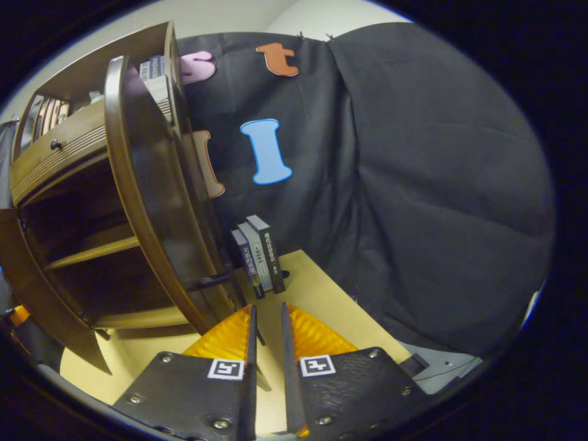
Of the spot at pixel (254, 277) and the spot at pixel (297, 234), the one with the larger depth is the spot at pixel (297, 234).
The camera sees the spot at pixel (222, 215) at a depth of 35.3 cm.
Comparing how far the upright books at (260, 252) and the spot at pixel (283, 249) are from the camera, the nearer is the upright books at (260, 252).
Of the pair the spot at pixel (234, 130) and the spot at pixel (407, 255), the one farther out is the spot at pixel (407, 255).
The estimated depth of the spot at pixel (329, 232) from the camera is 45.1 cm.
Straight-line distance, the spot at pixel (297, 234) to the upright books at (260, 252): 16.6 cm.
